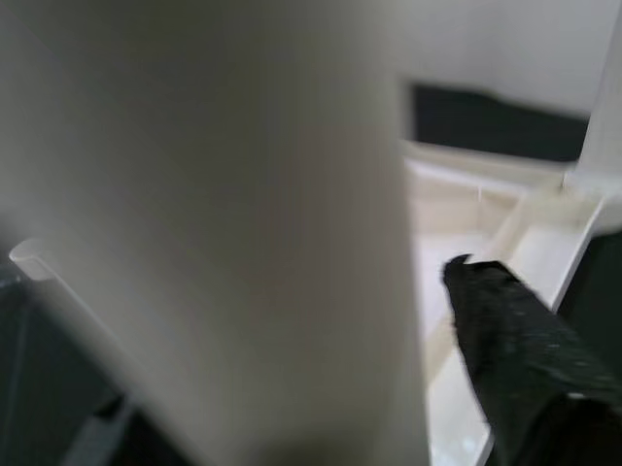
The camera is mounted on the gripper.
The distance from the camera to the spot at pixel (x=196, y=150) is 62 mm.
The estimated distance from the spot at pixel (x=196, y=150) to the spot at pixel (x=454, y=291) is 62 mm.
The distance separating the spot at pixel (x=38, y=130) and the spot at pixel (x=192, y=61) is roughly 42 mm.
The spot at pixel (x=454, y=291) and the spot at pixel (x=126, y=15) differ in depth, and the closer of them is the spot at pixel (x=126, y=15).
The distance between the camera and the spot at pixel (x=38, y=130) comes out to 81 mm.
The distance between the camera and the spot at pixel (x=291, y=157) comes out to 73 mm.
